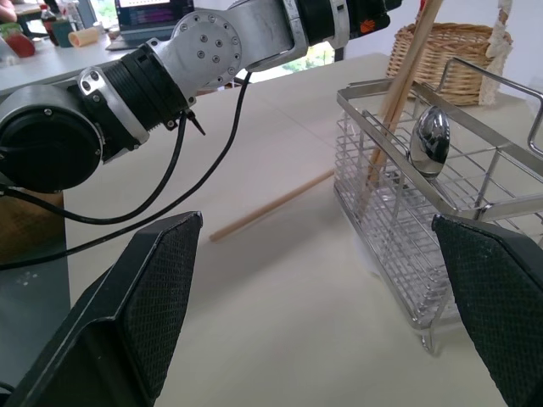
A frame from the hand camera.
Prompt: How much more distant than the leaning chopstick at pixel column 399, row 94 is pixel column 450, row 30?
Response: About 33.6 centimeters.

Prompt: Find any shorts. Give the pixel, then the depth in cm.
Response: The camera can't see the shorts from here.

